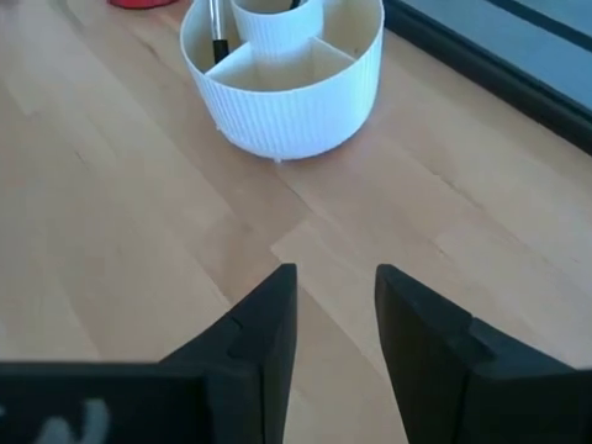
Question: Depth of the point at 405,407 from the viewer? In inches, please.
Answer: 3.3 inches

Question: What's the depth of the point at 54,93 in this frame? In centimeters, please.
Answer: 44.0 centimeters

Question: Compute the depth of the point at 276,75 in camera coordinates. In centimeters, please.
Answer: 30.0 centimeters

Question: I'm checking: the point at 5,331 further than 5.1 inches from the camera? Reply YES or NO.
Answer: YES

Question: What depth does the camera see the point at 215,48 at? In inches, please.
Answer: 12.6 inches

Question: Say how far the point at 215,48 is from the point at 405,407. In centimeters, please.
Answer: 30.8 centimeters

